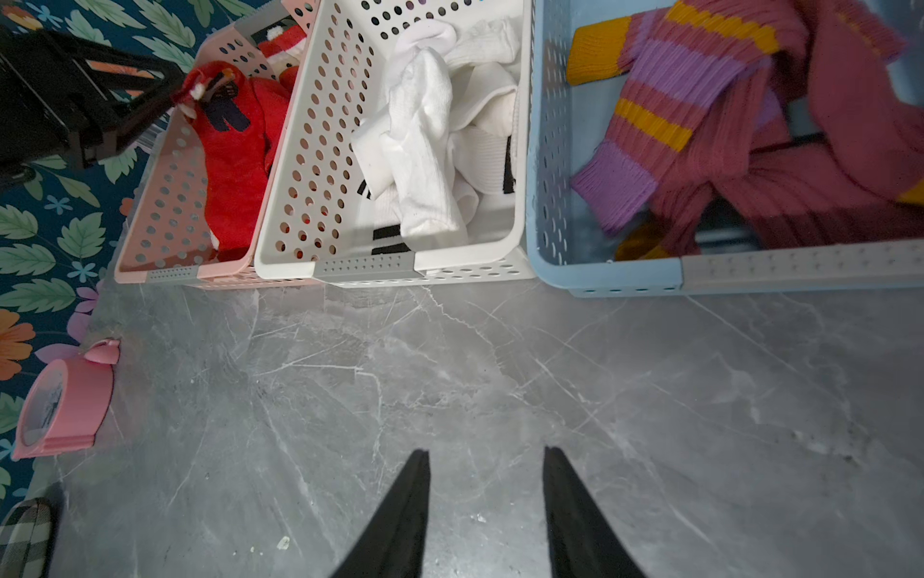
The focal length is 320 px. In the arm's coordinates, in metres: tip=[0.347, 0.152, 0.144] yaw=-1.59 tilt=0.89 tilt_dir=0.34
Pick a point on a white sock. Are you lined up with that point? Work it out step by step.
White sock: at (415, 139)
Where the gripper would land, going straight down: (559, 436)
Offset right in the picture: about -0.065 m
Offset up in the picture: about 0.173 m
Picture right, in the arm's axes = (cos(yaw), sin(yaw)) = (cos(-1.59), sin(-1.59)) = (-0.019, -1.000)
Picture up, in the arm's axes = (-sin(yaw), cos(yaw)) = (1.000, -0.019)
Move = offset right * picture right + offset up * picture up = -0.065 * (-0.019, -1.000) + 0.173 * (1.000, -0.019) = (0.174, 0.062) m
Goal = tip + move = (0.347, 0.152) + (0.174, 0.062) = (0.521, 0.214) m
Length of the move = sqrt(0.174^2 + 0.062^2) = 0.185 m
Lined up (within 0.02 m)? 0.185 >= 0.02, so no
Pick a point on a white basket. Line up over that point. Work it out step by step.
White basket: at (315, 233)
Where the gripper would land, going straight down: (559, 436)
Offset right in the picture: about -0.193 m
Offset up in the picture: about 0.150 m
Picture right, in the arm's axes = (cos(yaw), sin(yaw)) = (cos(-1.59), sin(-1.59)) = (-0.019, -1.000)
Picture up, in the arm's axes = (-sin(yaw), cos(yaw)) = (1.000, -0.019)
Move = offset right * picture right + offset up * picture up = -0.193 * (-0.019, -1.000) + 0.150 * (1.000, -0.019) = (0.154, 0.190) m
Goal = tip + move = (0.347, 0.152) + (0.154, 0.190) = (0.501, 0.342) m
Length of the move = sqrt(0.154^2 + 0.190^2) = 0.245 m
Lined up to begin with (within 0.02 m)? 0.245 >= 0.02, so no
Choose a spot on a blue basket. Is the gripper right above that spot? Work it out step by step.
Blue basket: at (662, 278)
Where the gripper would land, going straight down: (559, 436)
Offset right in the picture: about 0.063 m
Offset up in the picture: about 0.063 m
Picture right, in the arm's axes = (cos(yaw), sin(yaw)) = (cos(-1.59), sin(-1.59)) = (-0.019, -1.000)
Picture up, in the arm's axes = (-sin(yaw), cos(yaw)) = (1.000, -0.019)
Move = offset right * picture right + offset up * picture up = 0.063 * (-0.019, -1.000) + 0.063 * (1.000, -0.019) = (0.062, -0.064) m
Goal = tip + move = (0.347, 0.152) + (0.062, -0.064) = (0.409, 0.088) m
Length of the move = sqrt(0.062^2 + (-0.064)^2) = 0.089 m
Lined up (within 0.02 m)? 0.089 >= 0.02, so no
